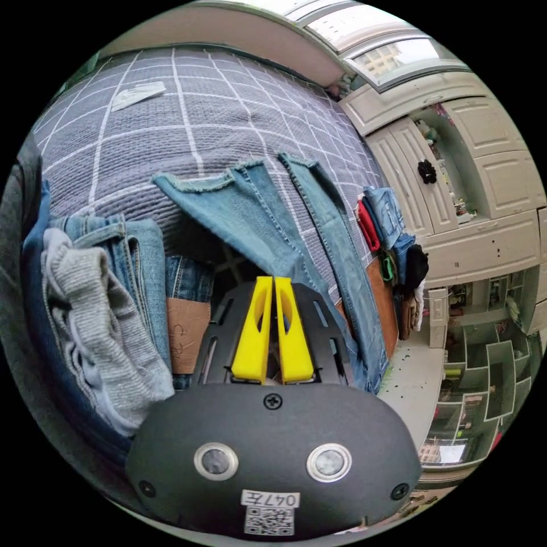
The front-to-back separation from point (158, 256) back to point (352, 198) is 0.52 m.
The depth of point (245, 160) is 0.32 m.
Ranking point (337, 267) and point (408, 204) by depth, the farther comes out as point (408, 204).
